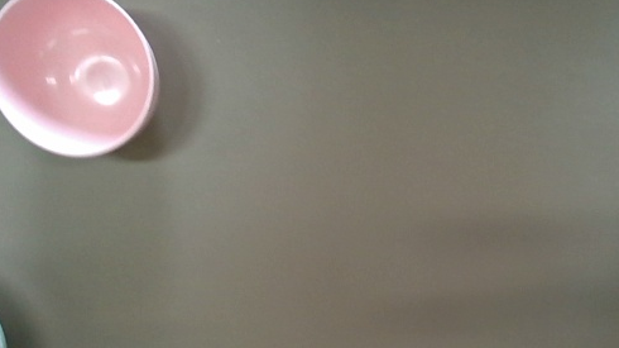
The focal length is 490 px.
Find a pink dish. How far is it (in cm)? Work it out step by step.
Pixel: (71, 68)
Opposite edges: (7, 119), (131, 20)
Span in the image = sqrt((131 - 7)^2 + (119 - 20)^2) = 159 px
True span: about 13.4 cm
Distance from the camera = focal length * true span / span in the image = 490 * 13.4 / 159 = 41.3 cm
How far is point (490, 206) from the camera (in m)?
0.489
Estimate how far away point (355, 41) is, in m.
0.455
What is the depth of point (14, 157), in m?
0.465
